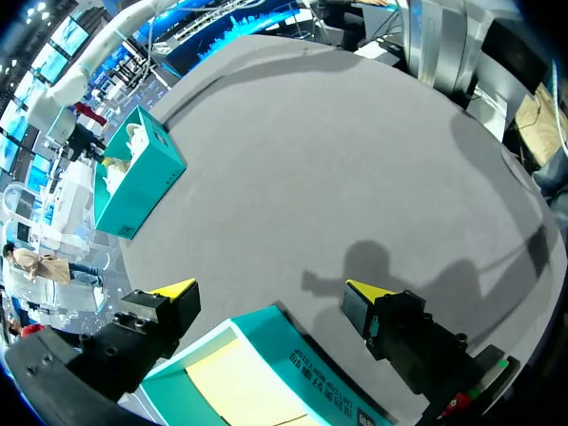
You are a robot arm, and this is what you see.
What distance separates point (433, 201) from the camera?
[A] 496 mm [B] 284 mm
[B] 284 mm
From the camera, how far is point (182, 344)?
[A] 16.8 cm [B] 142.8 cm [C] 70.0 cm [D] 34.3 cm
[D] 34.3 cm
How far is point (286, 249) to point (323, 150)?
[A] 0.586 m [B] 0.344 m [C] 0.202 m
[C] 0.202 m
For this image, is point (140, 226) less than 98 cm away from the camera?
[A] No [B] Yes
[B] Yes
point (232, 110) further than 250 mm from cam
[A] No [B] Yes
[B] Yes
